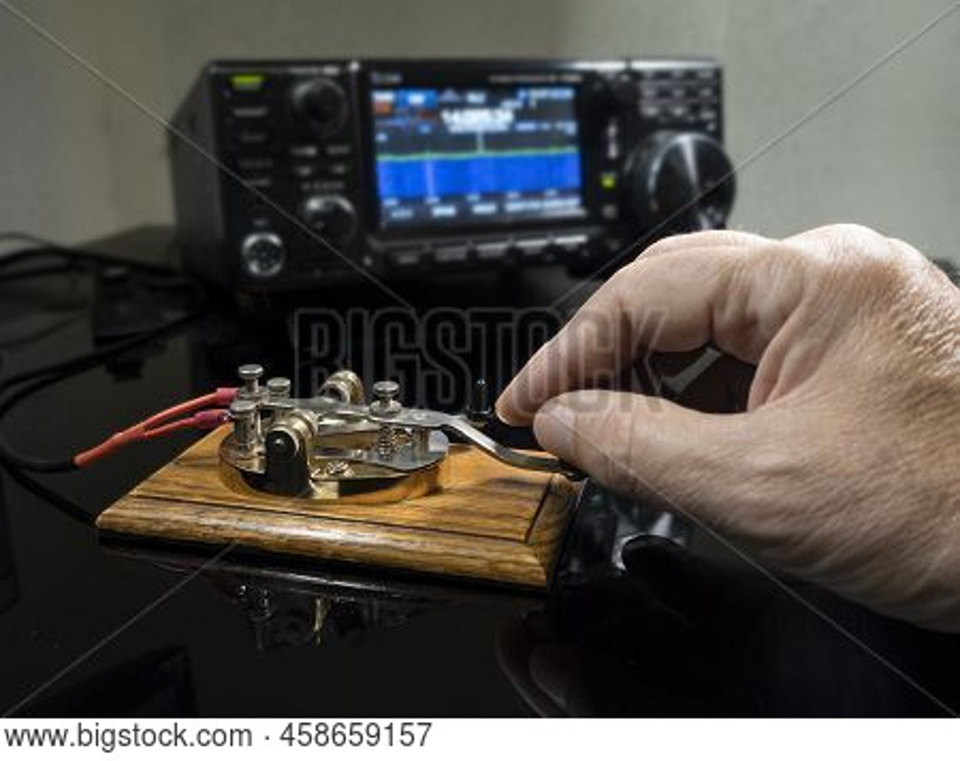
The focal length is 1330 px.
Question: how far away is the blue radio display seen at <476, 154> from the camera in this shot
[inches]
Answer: 23.5 in

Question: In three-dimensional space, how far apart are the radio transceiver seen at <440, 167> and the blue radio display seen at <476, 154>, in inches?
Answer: 0.8 in

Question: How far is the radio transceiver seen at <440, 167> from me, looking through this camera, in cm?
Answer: 59.0 cm

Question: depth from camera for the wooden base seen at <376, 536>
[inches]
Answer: 14.8 in

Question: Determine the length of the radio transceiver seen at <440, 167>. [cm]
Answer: 24.3 cm

